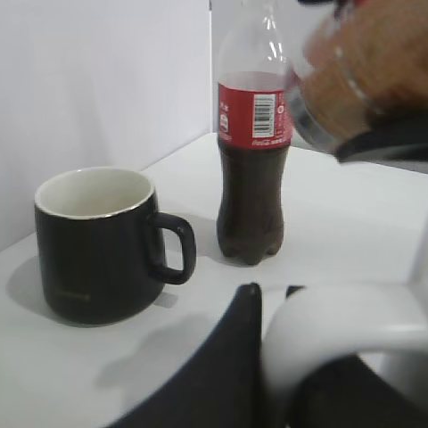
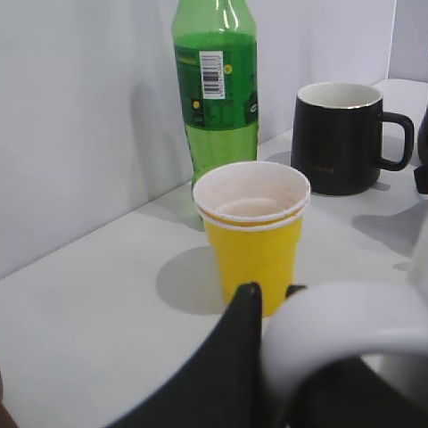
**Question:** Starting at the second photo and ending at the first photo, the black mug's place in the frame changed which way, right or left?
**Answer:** left

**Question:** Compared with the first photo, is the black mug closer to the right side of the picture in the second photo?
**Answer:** yes

